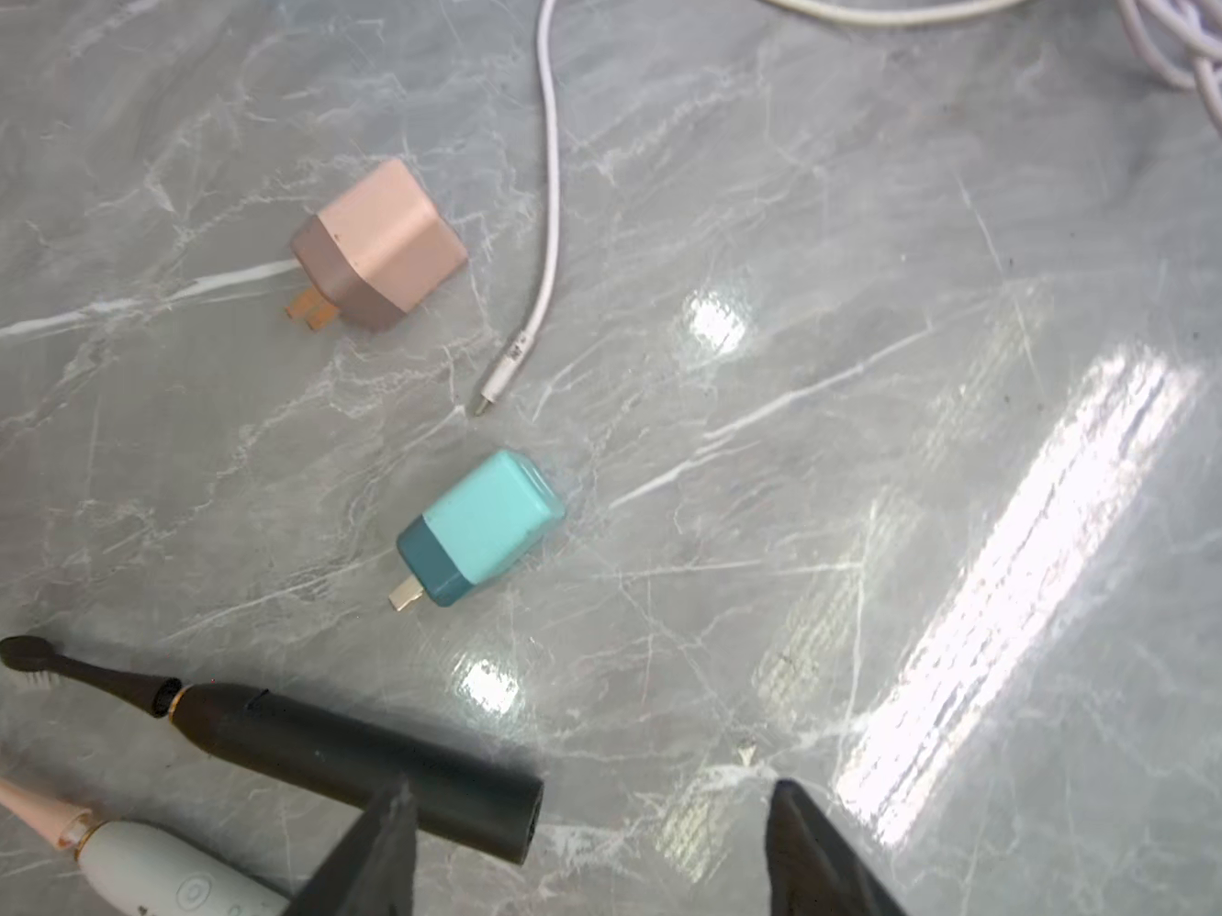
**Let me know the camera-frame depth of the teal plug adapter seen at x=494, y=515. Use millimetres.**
187 mm.

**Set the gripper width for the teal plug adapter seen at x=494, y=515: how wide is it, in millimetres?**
28 mm.

